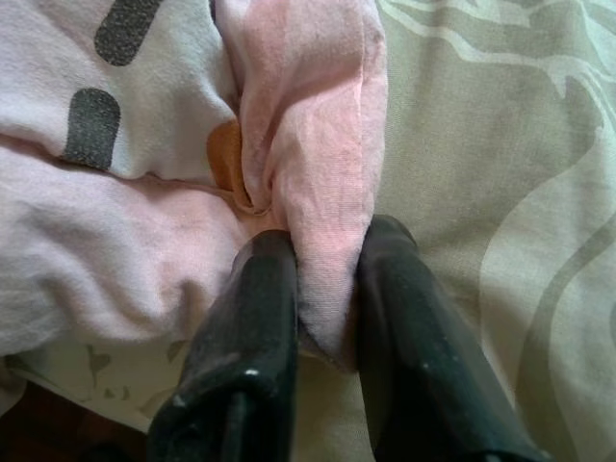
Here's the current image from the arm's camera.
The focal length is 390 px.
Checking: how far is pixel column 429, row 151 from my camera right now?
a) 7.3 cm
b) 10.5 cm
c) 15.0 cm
b) 10.5 cm
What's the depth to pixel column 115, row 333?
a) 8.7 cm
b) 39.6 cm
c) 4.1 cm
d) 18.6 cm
a) 8.7 cm
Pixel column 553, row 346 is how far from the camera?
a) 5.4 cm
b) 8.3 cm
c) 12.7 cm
b) 8.3 cm
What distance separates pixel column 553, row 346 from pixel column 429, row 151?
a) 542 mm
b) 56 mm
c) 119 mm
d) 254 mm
b) 56 mm
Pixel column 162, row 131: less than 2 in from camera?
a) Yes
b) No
b) No
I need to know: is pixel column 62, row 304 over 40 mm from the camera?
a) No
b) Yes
b) Yes
